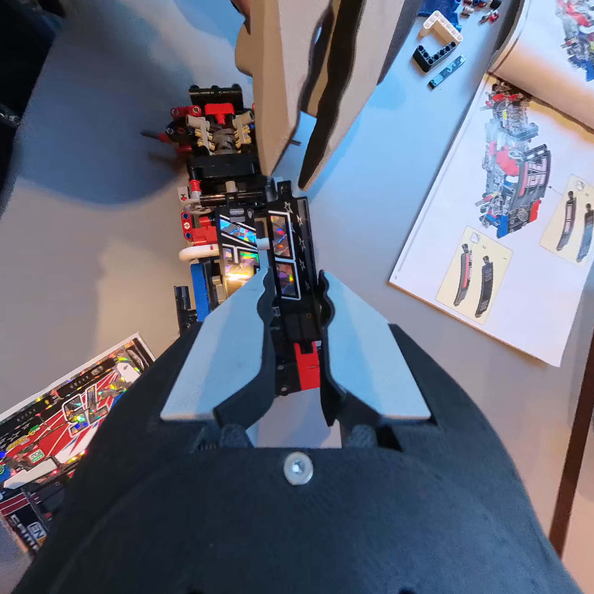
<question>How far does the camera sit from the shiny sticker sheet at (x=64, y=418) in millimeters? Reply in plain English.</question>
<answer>From the viewpoint of this photo, the shiny sticker sheet at (x=64, y=418) is 204 millimetres away.</answer>
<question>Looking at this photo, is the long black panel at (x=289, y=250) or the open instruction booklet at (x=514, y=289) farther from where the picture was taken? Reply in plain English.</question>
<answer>Comparing the long black panel at (x=289, y=250) with the open instruction booklet at (x=514, y=289), the object at greater depth is the open instruction booklet.</answer>
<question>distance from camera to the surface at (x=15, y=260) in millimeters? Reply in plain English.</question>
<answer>The depth of the surface at (x=15, y=260) is 204 millimetres.</answer>
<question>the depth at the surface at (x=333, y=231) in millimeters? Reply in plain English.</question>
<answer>Relative to the camera, the surface at (x=333, y=231) sits at a depth of 237 millimetres.</answer>
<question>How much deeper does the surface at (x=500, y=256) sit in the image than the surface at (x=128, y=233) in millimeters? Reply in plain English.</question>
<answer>Seen from the camera, the surface at (x=500, y=256) lies further off than the surface at (x=128, y=233) by about 39 millimetres.</answer>
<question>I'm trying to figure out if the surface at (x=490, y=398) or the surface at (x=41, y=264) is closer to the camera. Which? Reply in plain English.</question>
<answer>Checking the surface at (x=490, y=398) against the surface at (x=41, y=264), the one with less depth is the surface at (x=41, y=264).</answer>
